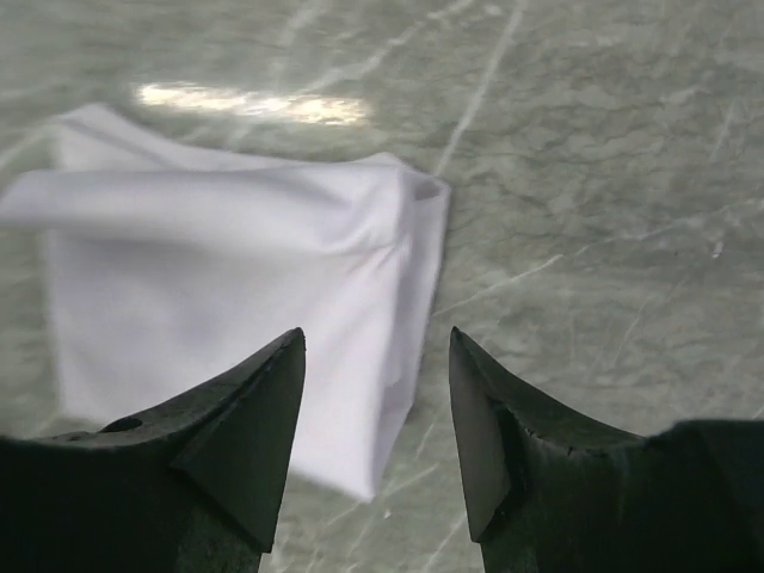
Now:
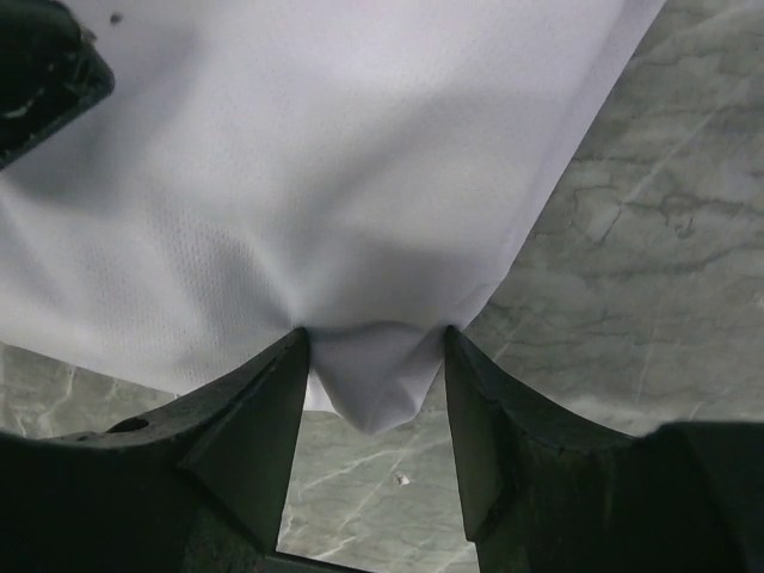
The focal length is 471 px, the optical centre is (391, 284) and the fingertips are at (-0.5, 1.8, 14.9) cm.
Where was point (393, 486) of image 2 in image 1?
[380, 519]
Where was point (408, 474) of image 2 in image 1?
[389, 508]
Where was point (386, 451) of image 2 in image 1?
[376, 492]
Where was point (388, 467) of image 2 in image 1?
[377, 504]
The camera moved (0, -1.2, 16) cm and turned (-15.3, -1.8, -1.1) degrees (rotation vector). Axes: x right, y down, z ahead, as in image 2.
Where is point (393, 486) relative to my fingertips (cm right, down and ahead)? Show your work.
Match in image 1: (380, 519)
Lens distortion: small
Corrected for the turn = (380, 519) rotated by (15.3, 1.8, 1.1) degrees = (392, 377)
Shift in y = 377 - 486 = -109 px
Pixels from centre = 377 - 284 = 93 px
Depth = (focal length · move down - pixels from centre · move ahead) / shift = (471 · (-1.2) - 93 · 16) / (-109) = (-565.2 - 1488) / (-109) = -2053.2 / (-109) = 18.8 cm
Right of the camera = (x - centre x) · depth / focal length = (393 - 391) · 18.8 / 471 = 0.1 cm
Down from the camera = (y - centre y) · depth / focal length = (486 - 284) · 18.8 / 471 = 8.1 cm
Offset = (right, down, depth) - fingertips = (0.1, 8.1, 18.8) - (-0.5, 1.8, 14.9) = (0.6, 6.3, 3.9) cm
Would the fingertips close on that exact spot? no
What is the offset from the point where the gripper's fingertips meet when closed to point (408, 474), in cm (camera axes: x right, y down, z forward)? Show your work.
Match in image 1: (389, 508)
Lens distortion: small
Corrected for the turn = (389, 508) rotated by (15.3, 1.8, 1.1) degrees = (401, 368)
Shift in y = 368 - 474 = -106 px
Pixels from centre = 368 - 284 = 84 px
Depth = (focal length · move down - pixels from centre · move ahead) / shift = (471 · (-1.2) - 84 · 16) / (-106) = (-565.2 - 1344) / (-106) = -1909.2 / (-106) = 18.0 cm
Right of the camera = (x - centre x) · depth / focal length = (408 - 391) · 18.0 / 471 = 0.6 cm
Down from the camera = (y - centre y) · depth / focal length = (474 - 284) · 18.0 / 471 = 7.3 cm
Offset = (right, down, depth) - fingertips = (0.6, 7.3, 18.0) - (-0.5, 1.8, 14.9) = (1.1, 5.5, 3.1) cm
Would the fingertips close on that exact spot? no
